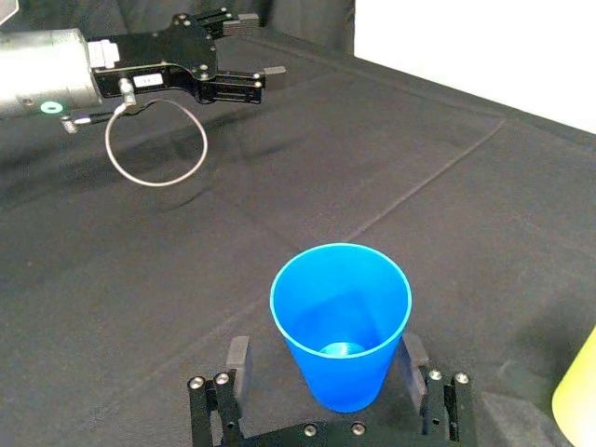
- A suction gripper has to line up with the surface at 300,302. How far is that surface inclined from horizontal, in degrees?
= 83
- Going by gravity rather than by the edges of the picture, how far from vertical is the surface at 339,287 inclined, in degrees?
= 6
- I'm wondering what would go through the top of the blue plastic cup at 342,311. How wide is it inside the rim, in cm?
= 5.9
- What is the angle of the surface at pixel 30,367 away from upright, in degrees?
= 90
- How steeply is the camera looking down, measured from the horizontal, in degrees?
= 43
